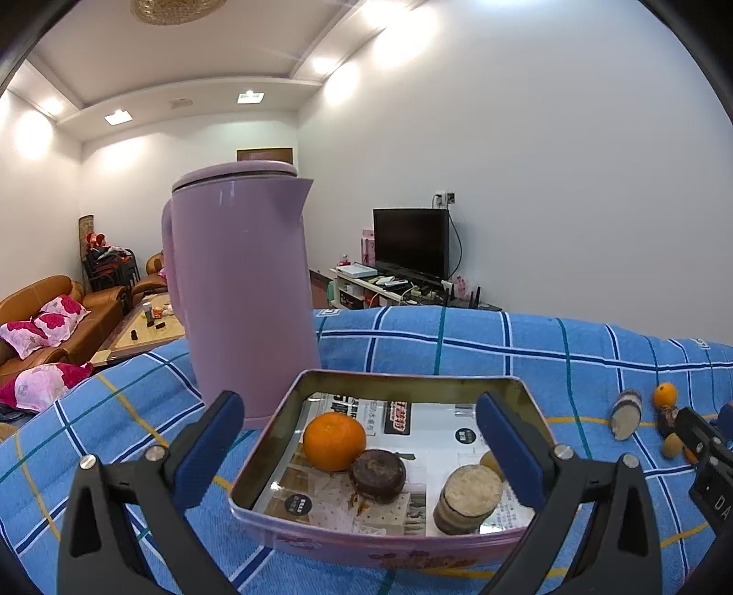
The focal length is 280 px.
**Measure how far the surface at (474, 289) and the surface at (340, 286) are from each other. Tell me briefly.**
About 1.30 metres apart.

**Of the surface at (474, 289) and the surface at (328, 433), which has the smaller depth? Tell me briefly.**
That would be the surface at (328, 433).

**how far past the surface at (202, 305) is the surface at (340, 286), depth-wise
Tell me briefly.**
About 2.28 metres.

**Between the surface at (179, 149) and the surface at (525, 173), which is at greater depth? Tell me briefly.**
The surface at (179, 149) is farther.

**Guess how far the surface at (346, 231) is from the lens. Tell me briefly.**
Approximately 2.93 metres.

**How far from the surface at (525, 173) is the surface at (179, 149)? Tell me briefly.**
~4.26 metres

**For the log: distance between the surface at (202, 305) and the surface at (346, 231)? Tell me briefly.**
It's about 2.86 metres.

